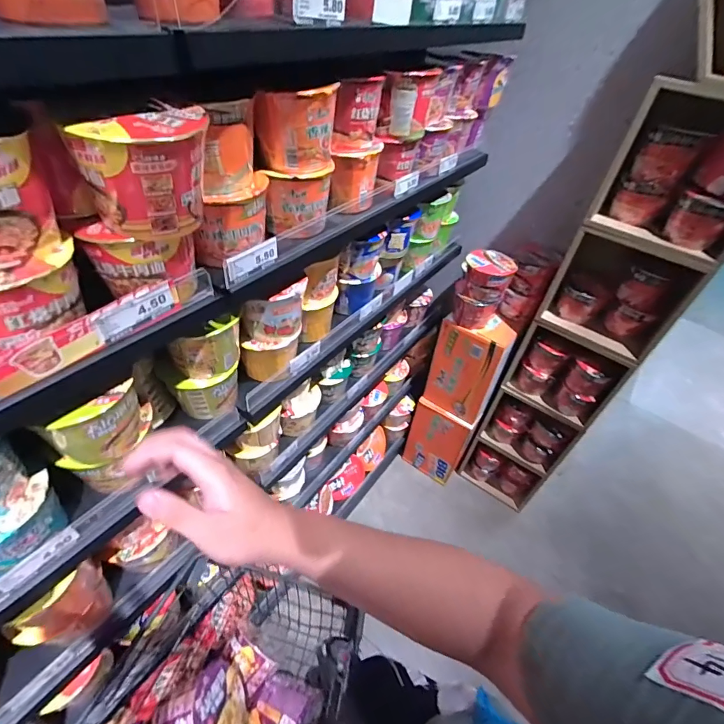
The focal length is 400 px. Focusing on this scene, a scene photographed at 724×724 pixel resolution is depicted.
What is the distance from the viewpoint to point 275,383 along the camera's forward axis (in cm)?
79.4

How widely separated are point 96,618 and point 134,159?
0.771 m

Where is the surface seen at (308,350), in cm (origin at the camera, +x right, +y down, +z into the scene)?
(-11.4, -2.4, 83.9)

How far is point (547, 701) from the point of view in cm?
28.6

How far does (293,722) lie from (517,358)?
1.108 m

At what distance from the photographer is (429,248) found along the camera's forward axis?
110.8 cm

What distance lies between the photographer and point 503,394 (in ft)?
4.664

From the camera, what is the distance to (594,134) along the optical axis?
1.124m

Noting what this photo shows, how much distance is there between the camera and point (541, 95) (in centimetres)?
107.5

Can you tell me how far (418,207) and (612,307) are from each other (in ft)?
2.048

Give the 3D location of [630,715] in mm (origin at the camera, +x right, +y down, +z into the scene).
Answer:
(153, 201, 225)

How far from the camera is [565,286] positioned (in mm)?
1119

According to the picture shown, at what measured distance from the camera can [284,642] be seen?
94.1 centimetres

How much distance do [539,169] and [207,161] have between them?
1.027m

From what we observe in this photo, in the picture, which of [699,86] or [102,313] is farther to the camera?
[699,86]

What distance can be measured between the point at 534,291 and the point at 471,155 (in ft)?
1.455

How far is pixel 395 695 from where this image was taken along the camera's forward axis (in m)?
0.915

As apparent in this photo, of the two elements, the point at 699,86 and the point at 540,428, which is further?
the point at 540,428

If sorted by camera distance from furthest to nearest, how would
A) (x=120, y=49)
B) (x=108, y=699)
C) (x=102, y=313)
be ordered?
(x=108, y=699) > (x=102, y=313) > (x=120, y=49)

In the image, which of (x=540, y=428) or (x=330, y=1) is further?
(x=540, y=428)

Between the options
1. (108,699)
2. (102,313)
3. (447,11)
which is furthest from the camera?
(108,699)

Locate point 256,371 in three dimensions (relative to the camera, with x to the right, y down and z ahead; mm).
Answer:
(-209, 19, 782)

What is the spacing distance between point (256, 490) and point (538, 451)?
1.358 m
